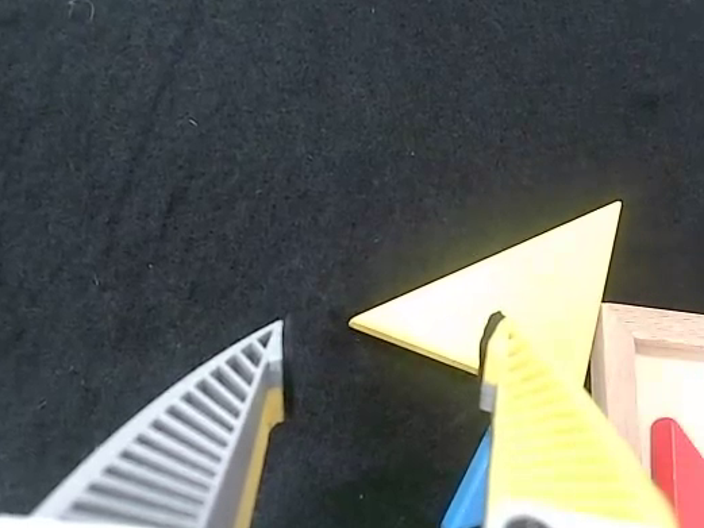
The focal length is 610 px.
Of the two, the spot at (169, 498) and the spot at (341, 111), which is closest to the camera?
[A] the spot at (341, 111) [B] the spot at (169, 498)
[B] the spot at (169, 498)

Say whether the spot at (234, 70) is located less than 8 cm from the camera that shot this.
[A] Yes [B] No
[B] No

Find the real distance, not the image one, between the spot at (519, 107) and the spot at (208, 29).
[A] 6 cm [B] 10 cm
[B] 10 cm

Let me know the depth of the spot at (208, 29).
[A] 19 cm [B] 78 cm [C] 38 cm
[A] 19 cm

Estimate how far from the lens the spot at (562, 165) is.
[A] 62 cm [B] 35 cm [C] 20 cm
[C] 20 cm

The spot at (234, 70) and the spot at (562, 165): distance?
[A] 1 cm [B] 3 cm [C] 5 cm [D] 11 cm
[D] 11 cm

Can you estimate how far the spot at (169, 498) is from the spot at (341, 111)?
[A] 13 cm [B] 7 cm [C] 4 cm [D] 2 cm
[A] 13 cm

